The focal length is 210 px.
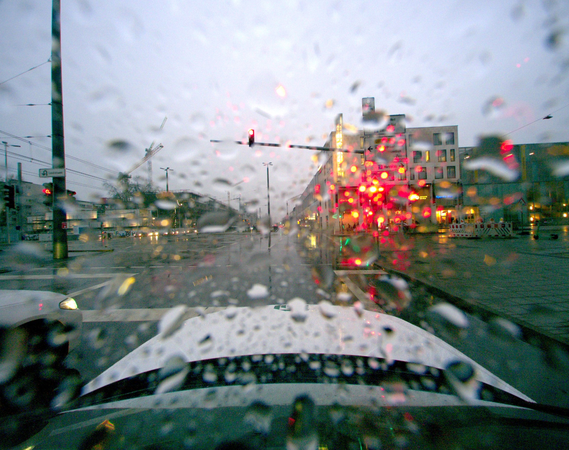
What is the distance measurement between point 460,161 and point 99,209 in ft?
206

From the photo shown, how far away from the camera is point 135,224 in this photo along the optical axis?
66339mm

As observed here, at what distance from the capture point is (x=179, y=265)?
8117 millimetres

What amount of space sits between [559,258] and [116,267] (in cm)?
1501

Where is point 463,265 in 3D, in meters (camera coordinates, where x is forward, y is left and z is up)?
(6.75, -5.56, -1.30)

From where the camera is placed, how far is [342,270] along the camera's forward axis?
6931mm

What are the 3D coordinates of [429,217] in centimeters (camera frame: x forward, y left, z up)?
(4751, -3143, 143)

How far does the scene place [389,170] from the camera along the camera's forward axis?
10.5 meters

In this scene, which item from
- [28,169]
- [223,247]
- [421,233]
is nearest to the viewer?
[28,169]

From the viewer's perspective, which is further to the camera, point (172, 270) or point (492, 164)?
point (492, 164)

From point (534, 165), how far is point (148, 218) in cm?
10243

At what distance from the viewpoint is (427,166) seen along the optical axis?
998cm

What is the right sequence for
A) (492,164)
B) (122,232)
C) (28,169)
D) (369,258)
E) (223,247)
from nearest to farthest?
(369,258)
(28,169)
(223,247)
(492,164)
(122,232)

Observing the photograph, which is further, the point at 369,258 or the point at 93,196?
the point at 93,196

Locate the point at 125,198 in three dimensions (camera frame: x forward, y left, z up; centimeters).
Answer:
(7977, 6104, 927)

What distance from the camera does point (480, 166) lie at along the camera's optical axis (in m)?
47.5

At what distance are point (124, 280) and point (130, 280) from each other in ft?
0.95

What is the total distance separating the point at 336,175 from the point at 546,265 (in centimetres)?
788

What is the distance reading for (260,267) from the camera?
7.68 m

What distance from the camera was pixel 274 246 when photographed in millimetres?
14892

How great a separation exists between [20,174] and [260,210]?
1208 inches

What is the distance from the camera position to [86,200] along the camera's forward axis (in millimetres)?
10780

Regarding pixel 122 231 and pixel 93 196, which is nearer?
pixel 93 196
